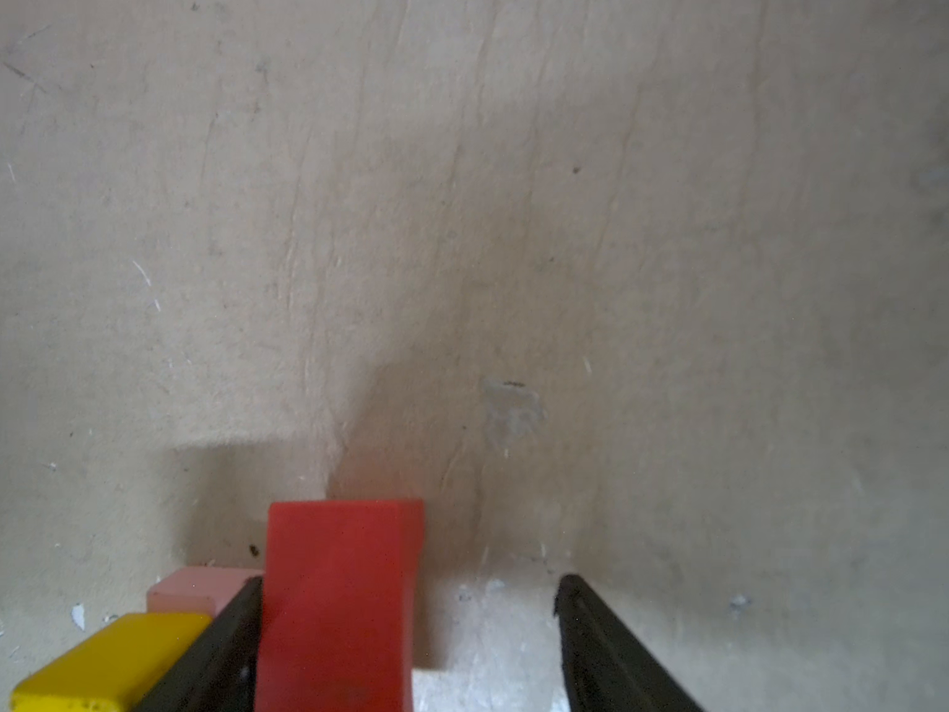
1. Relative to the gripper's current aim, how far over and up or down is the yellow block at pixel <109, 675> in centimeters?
left 6.4 cm; down 0.9 cm
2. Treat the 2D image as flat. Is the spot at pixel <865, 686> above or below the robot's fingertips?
below
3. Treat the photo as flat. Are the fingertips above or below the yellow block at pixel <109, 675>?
above
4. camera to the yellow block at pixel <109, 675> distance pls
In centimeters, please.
around 9.0 cm
